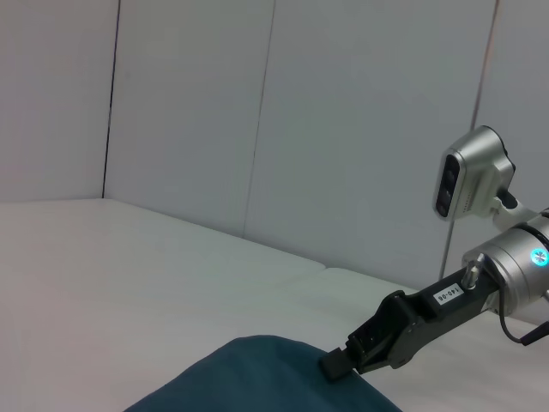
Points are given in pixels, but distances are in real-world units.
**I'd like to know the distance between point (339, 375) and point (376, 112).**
~56.6 cm

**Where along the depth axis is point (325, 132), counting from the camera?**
~94.6 cm

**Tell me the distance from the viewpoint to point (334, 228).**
~95.3 cm

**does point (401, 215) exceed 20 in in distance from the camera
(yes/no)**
Yes

